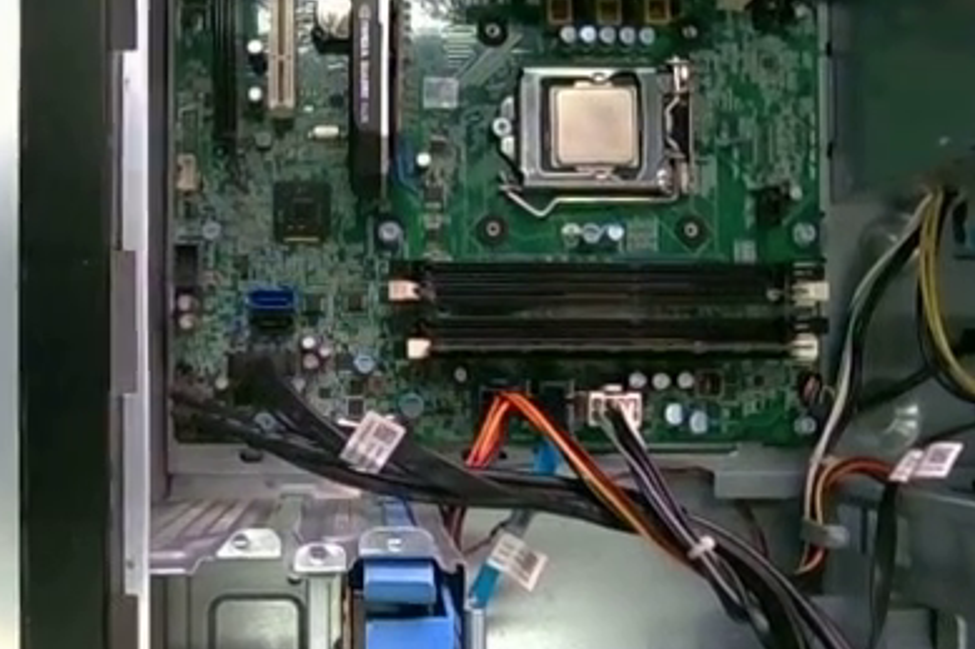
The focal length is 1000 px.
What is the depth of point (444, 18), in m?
0.37
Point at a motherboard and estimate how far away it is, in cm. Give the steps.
Pixel: (500, 63)
Edges: (172, 121), (818, 126)
Apparent span = √((818 - 172)² + (126 - 121)²) = 646 px
Physical span ≈ 24.4 cm
Depth = focal length · physical span / apparent span = 1000 · 24.4 / 646 = 37.8 cm
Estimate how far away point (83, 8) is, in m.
0.21
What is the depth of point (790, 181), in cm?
36.9
